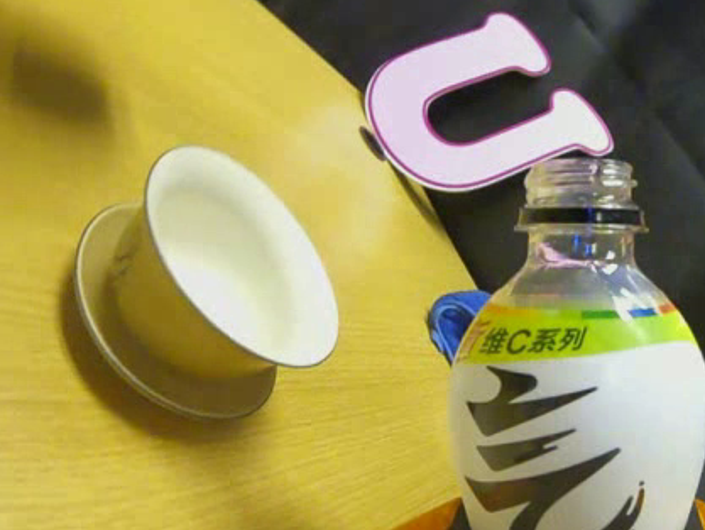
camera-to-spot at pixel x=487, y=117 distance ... 0.737 m
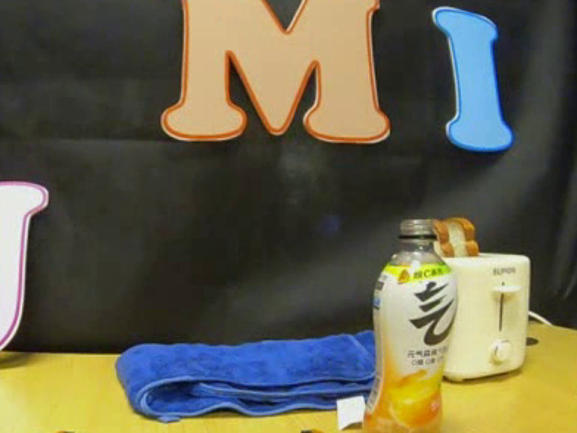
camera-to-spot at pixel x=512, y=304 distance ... 0.484 m
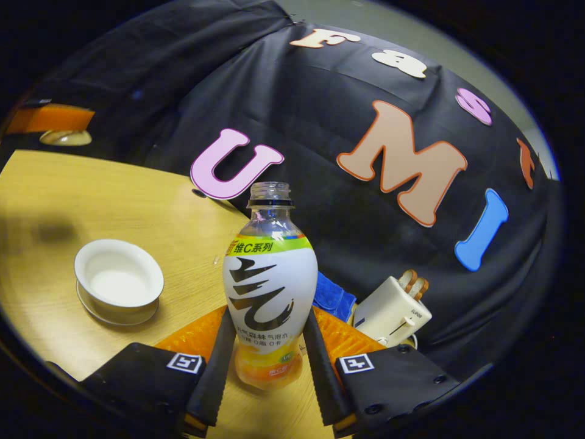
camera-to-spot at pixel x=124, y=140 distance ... 0.573 m
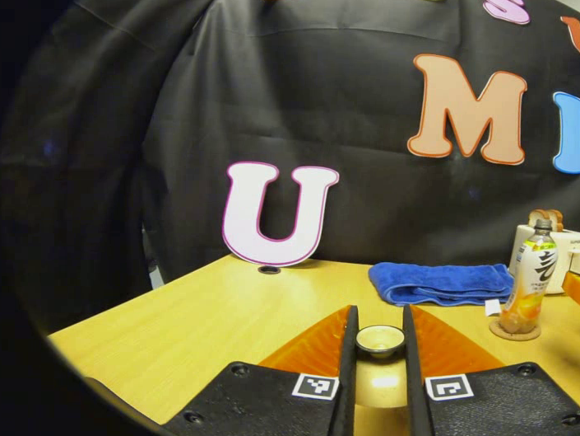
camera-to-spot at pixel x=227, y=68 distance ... 0.639 m
